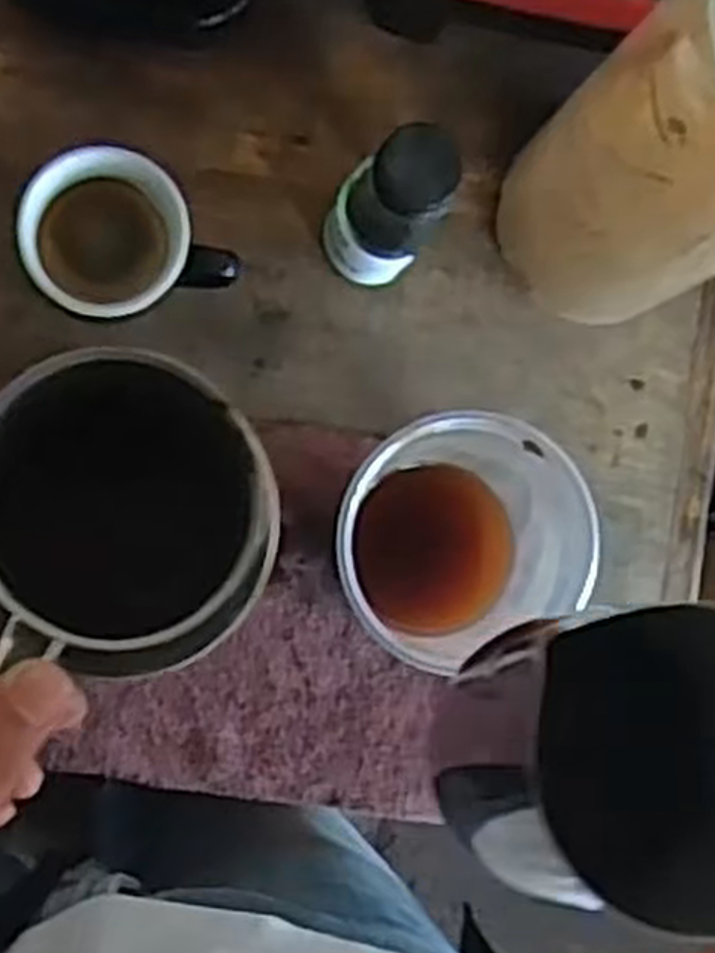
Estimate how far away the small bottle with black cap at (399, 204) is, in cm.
46.8
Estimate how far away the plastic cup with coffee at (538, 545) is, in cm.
45.8
